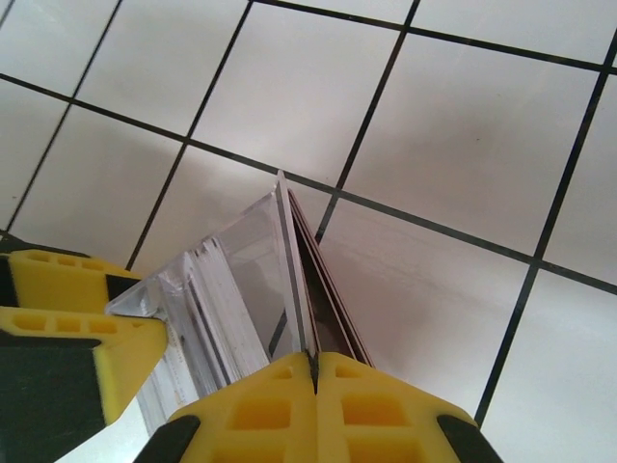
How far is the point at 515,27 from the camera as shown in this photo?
19.5 cm

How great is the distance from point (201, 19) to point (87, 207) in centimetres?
14.1

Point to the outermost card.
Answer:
(293, 260)

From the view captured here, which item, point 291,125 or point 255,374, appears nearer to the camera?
point 255,374

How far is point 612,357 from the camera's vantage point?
0.16 meters

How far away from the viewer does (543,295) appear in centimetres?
17.0

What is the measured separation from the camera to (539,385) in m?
0.16

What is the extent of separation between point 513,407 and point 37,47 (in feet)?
1.23

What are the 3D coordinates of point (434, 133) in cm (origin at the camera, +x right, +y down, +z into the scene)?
(6.5, -5.2, 19.6)

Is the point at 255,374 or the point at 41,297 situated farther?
the point at 41,297

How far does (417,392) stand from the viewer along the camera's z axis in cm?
7.1

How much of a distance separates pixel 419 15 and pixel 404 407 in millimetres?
213

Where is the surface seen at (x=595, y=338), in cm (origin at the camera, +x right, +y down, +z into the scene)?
(12.4, 4.4, 16.2)

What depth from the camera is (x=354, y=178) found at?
20.1cm

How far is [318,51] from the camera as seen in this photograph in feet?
0.72

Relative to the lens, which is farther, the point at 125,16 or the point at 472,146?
the point at 125,16

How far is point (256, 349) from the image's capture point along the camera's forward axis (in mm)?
129

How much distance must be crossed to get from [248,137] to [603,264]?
7.39 inches
